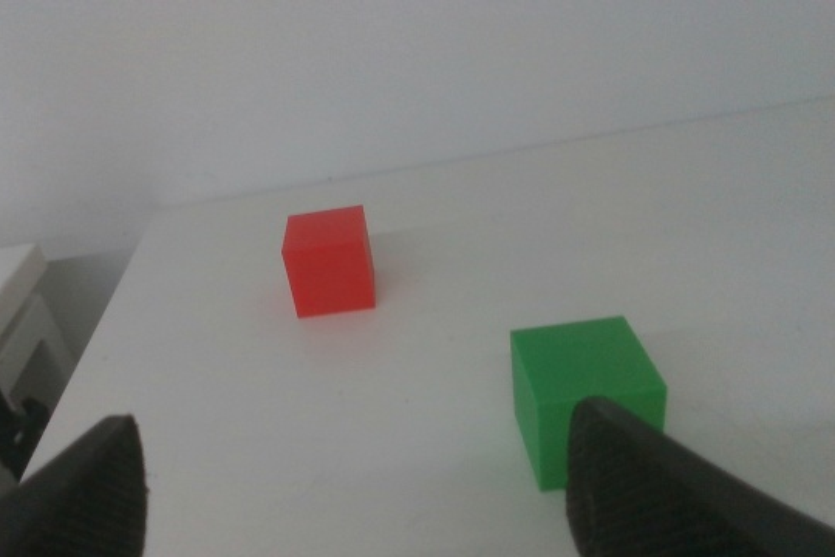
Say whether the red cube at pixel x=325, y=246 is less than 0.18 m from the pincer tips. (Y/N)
N
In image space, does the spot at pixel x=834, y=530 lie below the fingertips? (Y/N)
Y
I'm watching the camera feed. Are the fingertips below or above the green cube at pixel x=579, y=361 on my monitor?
below
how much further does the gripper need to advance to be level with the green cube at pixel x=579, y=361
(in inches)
6.1 in
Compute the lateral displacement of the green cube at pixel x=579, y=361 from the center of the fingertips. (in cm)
right 9.4 cm
